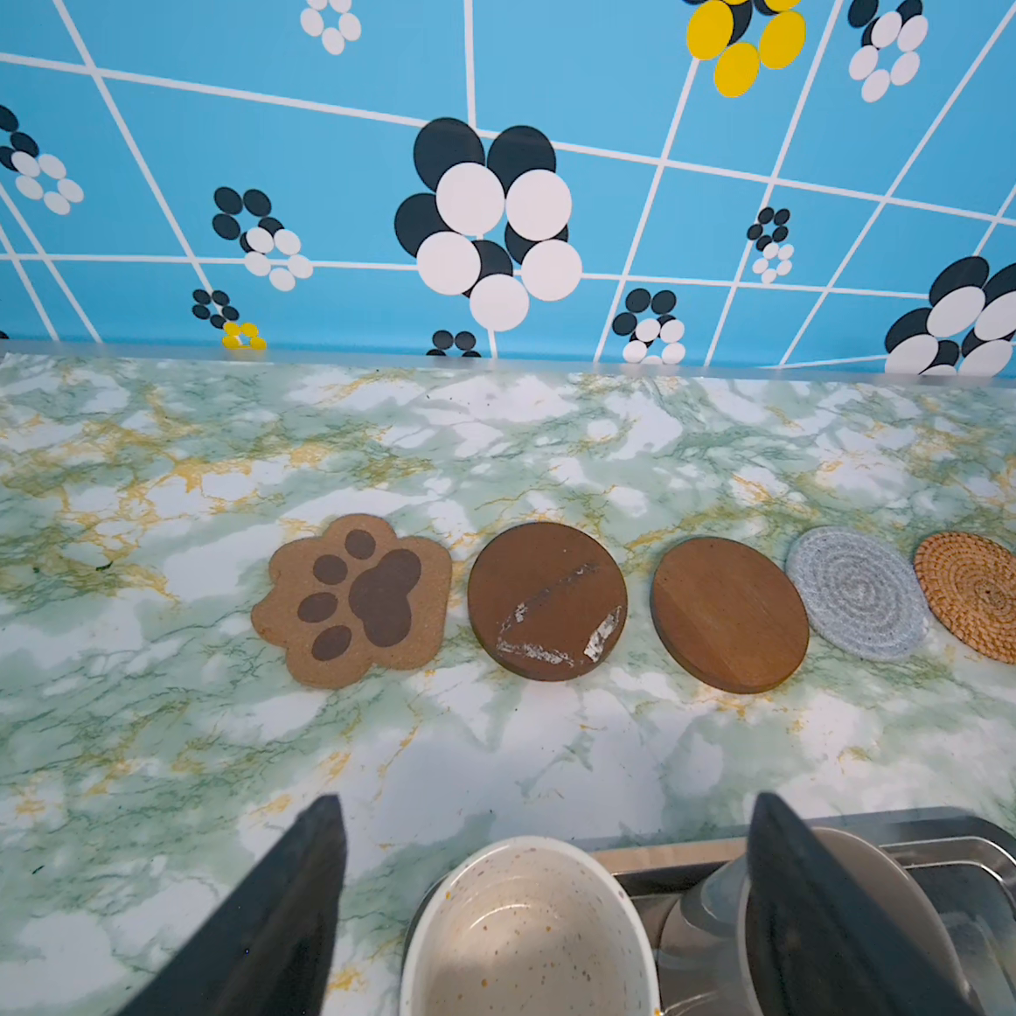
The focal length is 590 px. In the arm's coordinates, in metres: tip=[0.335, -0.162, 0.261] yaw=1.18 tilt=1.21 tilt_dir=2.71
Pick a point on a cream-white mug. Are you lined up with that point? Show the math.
Cream-white mug: pixel (525, 945)
Going straight down, the gripper lands at: (470, 979)
Error right in the image ≈ 0.026 m
Error up in the image ≈ 0.012 m
Image right, in the arm's axes = (cos(yaw), sin(yaw)) = (cos(1.18), sin(1.18)) = (0.381, 0.925)
Image up, in the arm's axes = (-sin(yaw), cos(yaw)) = (-0.925, 0.381)
Move = error right × image right + error up × image up = 0.026 × (0.381, 0.925) + 0.012 × (-0.925, 0.381) = (-0.001, 0.029) m
Target = tip + move = (0.335, -0.162) + (-0.001, 0.029) = (0.334, -0.133) m
Distance to move = √((-0.001)² + 0.029²) = 0.029 m
Lined up (within 0.02 m)? 0.029 ≥ 0.02, so no
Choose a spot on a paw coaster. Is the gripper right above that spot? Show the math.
Paw coaster: pixel (352, 600)
Going straight down, the gripper lands at: (470, 979)
Error right in the image ≈ -0.090 m
Error up in the image ≈ 0.182 m
Image right, in the arm's axes = (cos(yaw), sin(yaw)) = (cos(1.18), sin(1.18)) = (0.381, 0.925)
Image up, in the arm's axes = (-sin(yaw), cos(yaw)) = (-0.925, 0.381)
Move = error right × image right + error up × image up = -0.090 × (0.381, 0.925) + 0.182 × (-0.925, 0.381) = (-0.203, -0.014) m
Target = tip + move = (0.335, -0.162) + (-0.203, -0.014) = (0.132, -0.176) m
Distance to move = √((-0.203)² + (-0.014)²) = 0.203 m
Lined up (within 0.02 m)? 0.203 ≥ 0.02, so no
